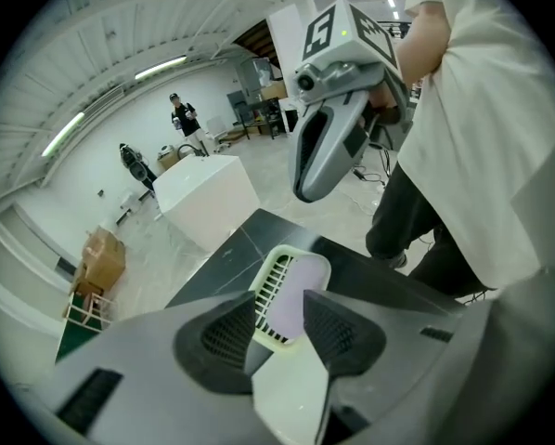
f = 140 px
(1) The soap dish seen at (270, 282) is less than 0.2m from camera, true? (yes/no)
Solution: Yes
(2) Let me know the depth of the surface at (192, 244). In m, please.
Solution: 1.29
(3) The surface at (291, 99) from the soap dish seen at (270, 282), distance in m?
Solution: 2.66
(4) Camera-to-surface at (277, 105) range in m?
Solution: 2.54
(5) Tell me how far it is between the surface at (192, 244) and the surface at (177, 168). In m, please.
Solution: 0.99
